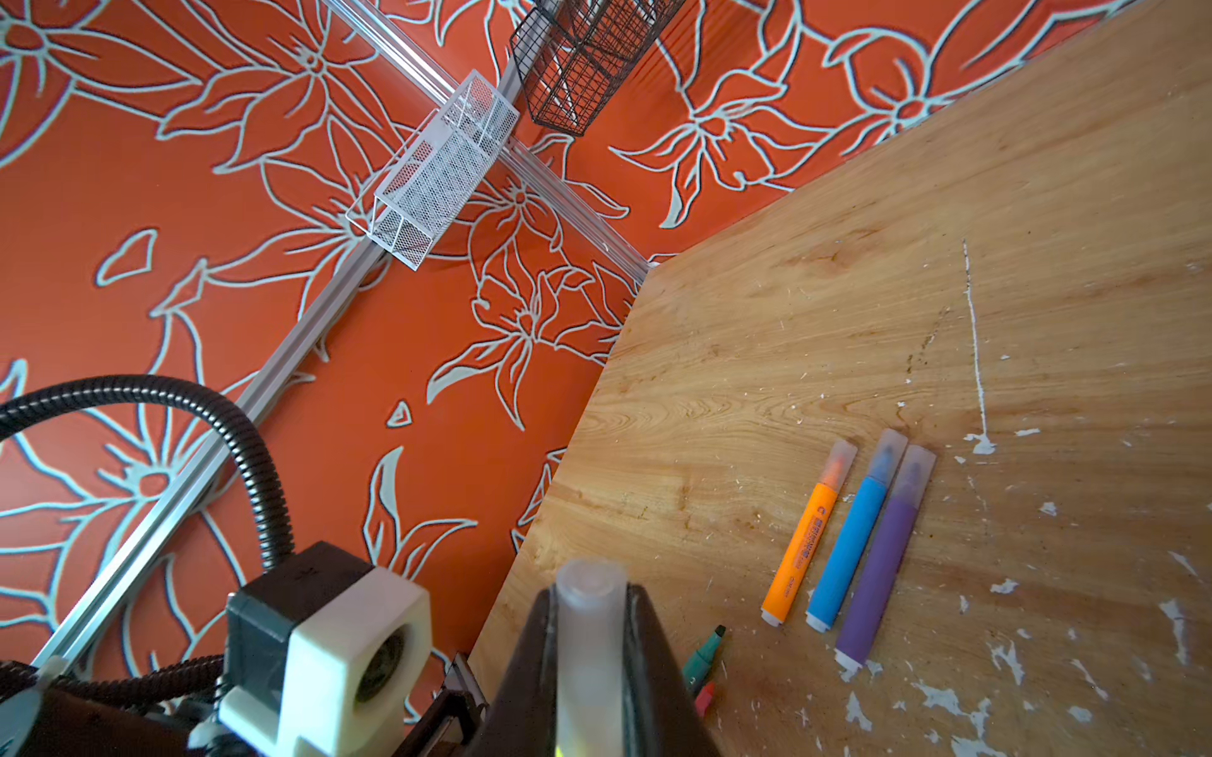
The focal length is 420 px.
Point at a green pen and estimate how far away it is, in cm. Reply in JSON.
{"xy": [701, 660], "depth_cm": 31.4}
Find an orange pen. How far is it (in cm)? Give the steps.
Location: (776, 605)
Edges: (768, 623), (849, 442)
Size in the image = √((849 - 768)² + (623 - 442)²) = 198 px
Real size ≈ 13.3 cm
Distance from the camera = focal length · real size / size in the image = 420 · 13.3 / 198 = 28.2 cm
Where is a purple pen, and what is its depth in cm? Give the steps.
Location: (890, 542)
Edges: (846, 667), (923, 448)
Size in the image = √((923 - 846)² + (667 - 448)²) = 232 px
Real size ≈ 13.3 cm
Distance from the camera = focal length · real size / size in the image = 420 · 13.3 / 232 = 24.1 cm
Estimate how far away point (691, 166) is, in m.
0.67
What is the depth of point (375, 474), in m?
0.63
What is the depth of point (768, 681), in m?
0.28
